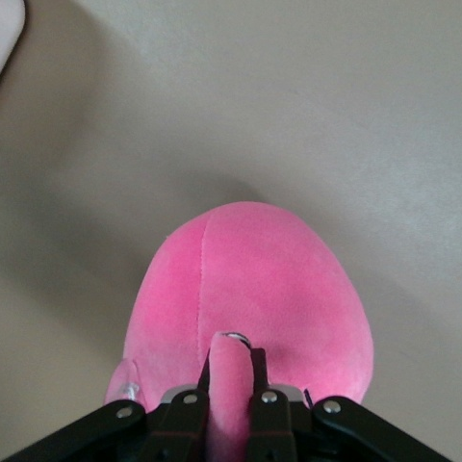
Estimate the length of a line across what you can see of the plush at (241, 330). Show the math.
True span: about 13.0 cm
Edge pixels: (145, 277), (362, 398)
Apparent span = sqrt((362 - 145)^2 + (398 - 277)^2) = 248 px
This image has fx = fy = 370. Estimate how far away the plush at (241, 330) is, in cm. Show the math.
Depth = focal length * true span / apparent span = 370 * 13.0 / 248 = 19.4 cm
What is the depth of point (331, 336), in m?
0.179
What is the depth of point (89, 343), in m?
0.449
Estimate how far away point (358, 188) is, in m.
0.365
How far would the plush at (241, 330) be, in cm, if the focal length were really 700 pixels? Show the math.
Depth = focal length * true span / apparent span = 700 * 13.0 / 248 = 36.7 cm
